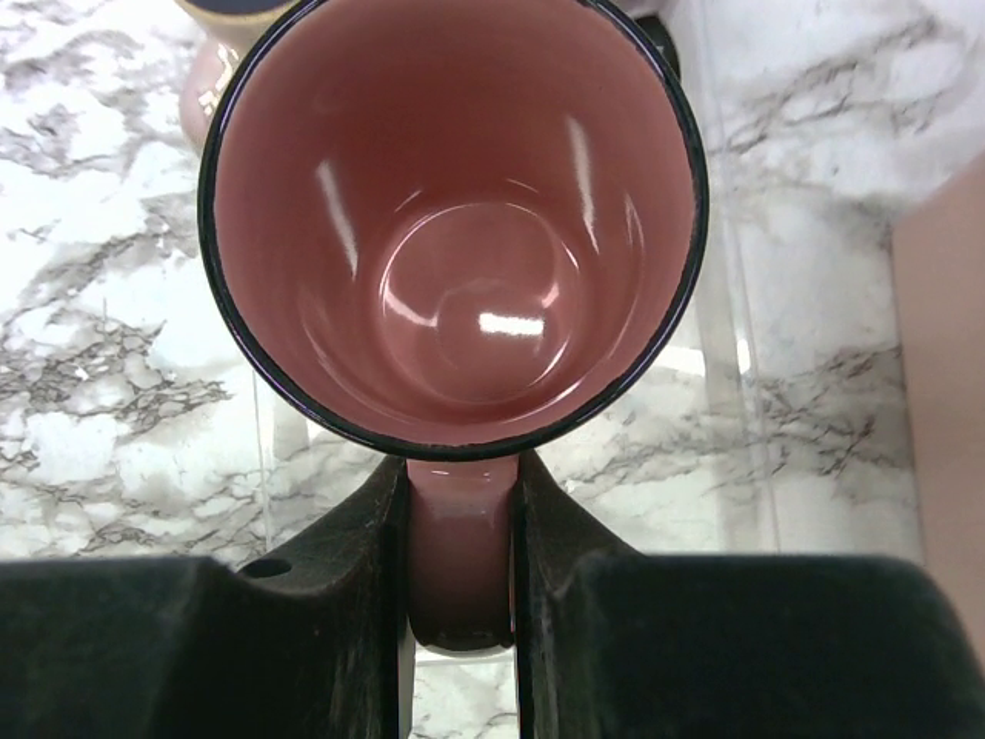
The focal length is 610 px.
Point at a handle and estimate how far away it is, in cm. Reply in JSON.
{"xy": [459, 499], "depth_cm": 11.2}
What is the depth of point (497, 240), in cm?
15.2
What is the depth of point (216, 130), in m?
0.102
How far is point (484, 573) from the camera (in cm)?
11.2
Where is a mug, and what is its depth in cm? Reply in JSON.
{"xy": [453, 191], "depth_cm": 14.8}
